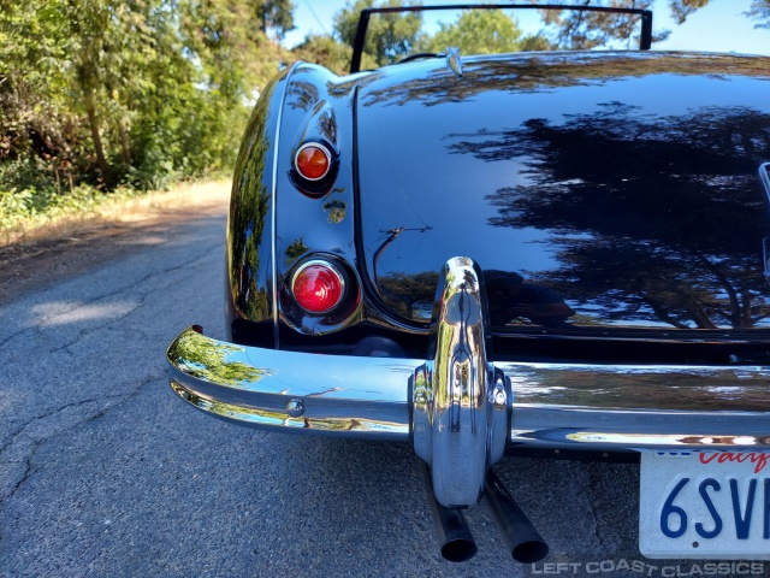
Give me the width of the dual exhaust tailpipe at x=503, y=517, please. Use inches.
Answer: 6.1 in
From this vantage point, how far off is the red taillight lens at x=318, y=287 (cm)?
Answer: 122.1 cm
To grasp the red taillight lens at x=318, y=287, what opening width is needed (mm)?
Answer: 77 mm
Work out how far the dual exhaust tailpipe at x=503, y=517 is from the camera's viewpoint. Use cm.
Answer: 106.0 cm
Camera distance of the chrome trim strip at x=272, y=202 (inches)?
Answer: 50.6 in
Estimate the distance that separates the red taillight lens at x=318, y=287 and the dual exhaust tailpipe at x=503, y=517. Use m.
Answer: 0.421 m
